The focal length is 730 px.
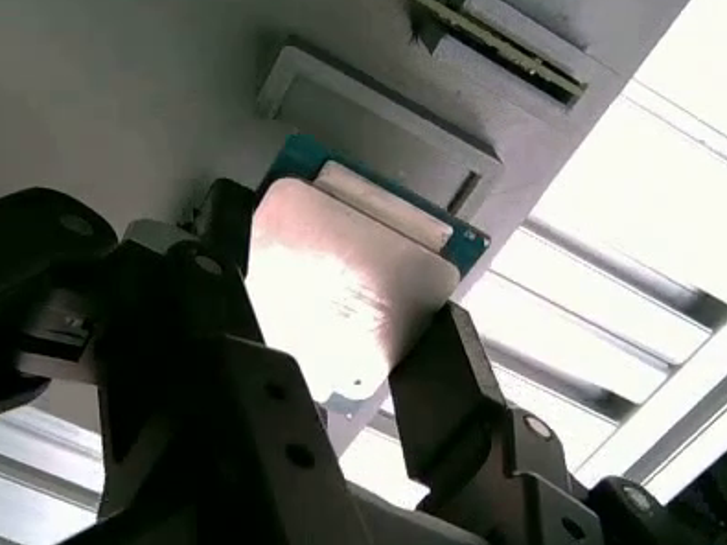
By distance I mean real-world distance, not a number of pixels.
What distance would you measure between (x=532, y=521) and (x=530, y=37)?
99mm

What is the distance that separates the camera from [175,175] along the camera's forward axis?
0.600 ft

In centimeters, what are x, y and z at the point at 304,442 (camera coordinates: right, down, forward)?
(-0.6, 1.9, 7.9)

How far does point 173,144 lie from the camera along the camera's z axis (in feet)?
0.59

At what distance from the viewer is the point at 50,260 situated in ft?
0.31

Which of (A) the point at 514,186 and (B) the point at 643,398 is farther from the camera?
(B) the point at 643,398

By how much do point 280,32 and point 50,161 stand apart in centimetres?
6.6

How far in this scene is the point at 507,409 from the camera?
12.6cm

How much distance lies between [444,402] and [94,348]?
65 millimetres

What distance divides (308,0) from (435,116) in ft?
0.13

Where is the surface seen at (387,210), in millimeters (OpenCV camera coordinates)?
(4, -11, 140)

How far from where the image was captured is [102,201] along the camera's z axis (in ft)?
0.60

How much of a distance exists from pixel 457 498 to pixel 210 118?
0.355 ft

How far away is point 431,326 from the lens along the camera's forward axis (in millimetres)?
151

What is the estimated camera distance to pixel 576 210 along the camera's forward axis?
7.94 inches

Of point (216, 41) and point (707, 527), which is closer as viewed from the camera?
point (216, 41)

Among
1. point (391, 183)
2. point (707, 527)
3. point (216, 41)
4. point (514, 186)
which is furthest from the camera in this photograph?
point (707, 527)

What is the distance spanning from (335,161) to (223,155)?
5.4cm

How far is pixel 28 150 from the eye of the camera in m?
0.18

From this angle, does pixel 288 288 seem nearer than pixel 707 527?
Yes

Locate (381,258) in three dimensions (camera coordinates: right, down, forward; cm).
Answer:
(0.3, -0.3, 14.2)

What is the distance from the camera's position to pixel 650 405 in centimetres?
23.5

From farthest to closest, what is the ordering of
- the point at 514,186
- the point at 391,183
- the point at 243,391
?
the point at 514,186 → the point at 391,183 → the point at 243,391
